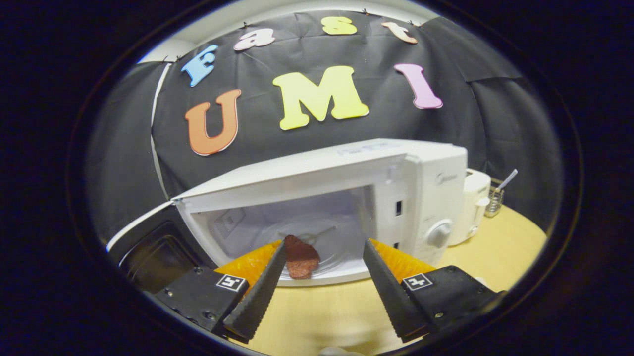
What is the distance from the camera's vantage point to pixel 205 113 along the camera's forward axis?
0.539 m

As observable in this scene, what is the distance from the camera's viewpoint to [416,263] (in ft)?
0.273

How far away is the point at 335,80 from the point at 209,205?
679 millimetres

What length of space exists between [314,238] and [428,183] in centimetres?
27.8

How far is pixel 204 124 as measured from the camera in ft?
1.806

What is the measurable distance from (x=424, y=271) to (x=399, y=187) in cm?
10.8

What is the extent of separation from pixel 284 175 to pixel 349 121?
1.680 ft

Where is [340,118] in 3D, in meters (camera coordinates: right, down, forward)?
(0.084, -0.280, 0.572)

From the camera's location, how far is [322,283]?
238 mm

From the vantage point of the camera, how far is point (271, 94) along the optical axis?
0.538 m

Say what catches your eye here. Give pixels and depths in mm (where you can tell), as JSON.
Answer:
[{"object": "white toaster", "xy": [473, 202]}, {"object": "food", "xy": [299, 257], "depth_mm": 281}, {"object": "oven", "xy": [346, 198]}, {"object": "glass turntable", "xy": [322, 242]}]

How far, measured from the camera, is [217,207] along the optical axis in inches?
6.65

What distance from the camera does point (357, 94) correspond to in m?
0.548

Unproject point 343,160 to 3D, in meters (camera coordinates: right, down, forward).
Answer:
(0.027, -0.027, 0.174)

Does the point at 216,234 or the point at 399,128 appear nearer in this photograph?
the point at 216,234

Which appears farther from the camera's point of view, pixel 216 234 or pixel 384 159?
pixel 216 234

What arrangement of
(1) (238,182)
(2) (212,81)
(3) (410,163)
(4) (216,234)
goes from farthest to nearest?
(2) (212,81), (4) (216,234), (1) (238,182), (3) (410,163)

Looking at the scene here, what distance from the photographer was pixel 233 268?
83mm
